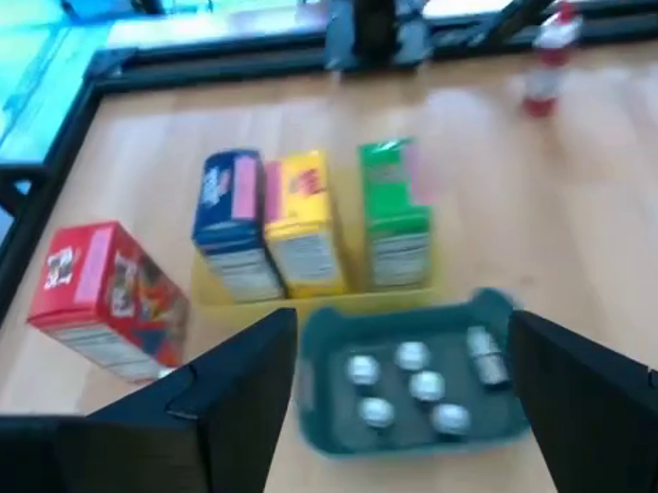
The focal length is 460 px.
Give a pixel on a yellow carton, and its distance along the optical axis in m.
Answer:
(302, 223), 0.286 m

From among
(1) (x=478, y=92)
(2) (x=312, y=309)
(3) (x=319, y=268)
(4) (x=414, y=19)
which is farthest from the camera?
(4) (x=414, y=19)

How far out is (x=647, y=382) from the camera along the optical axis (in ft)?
0.21

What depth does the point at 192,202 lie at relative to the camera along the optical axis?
486mm

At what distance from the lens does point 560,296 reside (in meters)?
0.36

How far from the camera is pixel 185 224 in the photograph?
1.542 ft

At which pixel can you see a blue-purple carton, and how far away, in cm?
(228,223), 29.2 cm

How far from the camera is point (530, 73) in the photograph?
17.83 inches

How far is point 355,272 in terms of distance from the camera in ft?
1.23

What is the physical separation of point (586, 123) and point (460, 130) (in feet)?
0.44

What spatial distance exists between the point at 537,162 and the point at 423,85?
17.1 cm

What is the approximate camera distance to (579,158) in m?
0.44

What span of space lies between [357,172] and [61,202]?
1.070 feet

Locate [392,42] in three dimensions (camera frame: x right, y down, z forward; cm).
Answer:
(7.6, -24.3, 53.9)

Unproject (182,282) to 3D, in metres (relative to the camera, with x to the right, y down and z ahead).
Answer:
(-0.134, 0.033, 0.429)

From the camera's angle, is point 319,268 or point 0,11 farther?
point 0,11

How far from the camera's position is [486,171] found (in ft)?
1.47

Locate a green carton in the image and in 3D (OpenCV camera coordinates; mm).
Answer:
(395, 216), at (41, -19, 281)

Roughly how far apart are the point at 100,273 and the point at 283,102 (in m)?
0.34

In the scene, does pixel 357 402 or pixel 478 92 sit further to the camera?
pixel 478 92
